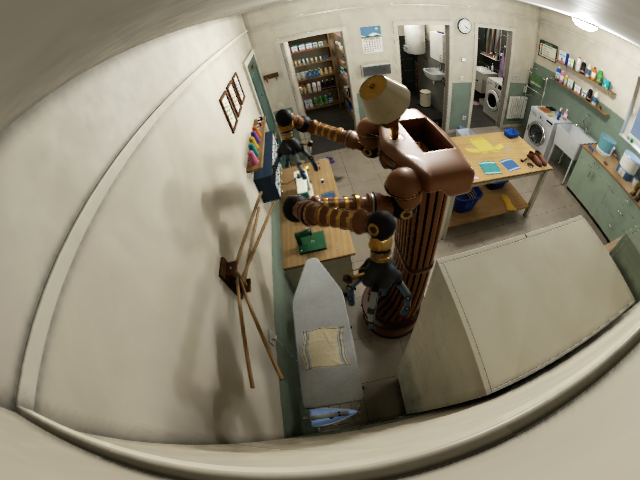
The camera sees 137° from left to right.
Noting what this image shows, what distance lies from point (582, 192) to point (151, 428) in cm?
505.8

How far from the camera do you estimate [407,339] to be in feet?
7.801

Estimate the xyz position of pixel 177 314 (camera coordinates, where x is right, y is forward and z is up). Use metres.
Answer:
(-0.423, 0.699, -0.221)

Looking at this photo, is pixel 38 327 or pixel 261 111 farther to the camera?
pixel 261 111

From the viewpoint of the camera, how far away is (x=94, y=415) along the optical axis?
29.7 centimetres

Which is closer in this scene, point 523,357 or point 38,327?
point 38,327

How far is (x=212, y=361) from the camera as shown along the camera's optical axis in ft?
2.662

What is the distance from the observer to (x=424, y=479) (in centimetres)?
9.3

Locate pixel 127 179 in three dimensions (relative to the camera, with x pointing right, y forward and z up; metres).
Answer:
(-0.517, 0.580, 0.163)

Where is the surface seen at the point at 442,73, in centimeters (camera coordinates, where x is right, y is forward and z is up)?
(231.0, 402.0, 313.9)

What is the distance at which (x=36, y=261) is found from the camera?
0.276m

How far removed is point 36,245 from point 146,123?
0.538 meters

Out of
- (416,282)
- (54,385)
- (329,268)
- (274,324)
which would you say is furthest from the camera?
(329,268)

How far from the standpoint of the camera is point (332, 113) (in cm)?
554.6

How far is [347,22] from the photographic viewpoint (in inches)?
110.87

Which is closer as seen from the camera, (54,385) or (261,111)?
(54,385)

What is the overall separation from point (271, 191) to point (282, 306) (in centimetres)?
88.2

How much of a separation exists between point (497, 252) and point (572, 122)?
4797 mm

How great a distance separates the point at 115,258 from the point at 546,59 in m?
6.043

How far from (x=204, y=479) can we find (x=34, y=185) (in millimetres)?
540

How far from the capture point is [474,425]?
21.4cm

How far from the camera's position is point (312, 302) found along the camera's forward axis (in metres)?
1.865

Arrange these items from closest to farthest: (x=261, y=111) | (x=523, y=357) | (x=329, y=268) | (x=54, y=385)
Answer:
(x=54, y=385)
(x=523, y=357)
(x=329, y=268)
(x=261, y=111)
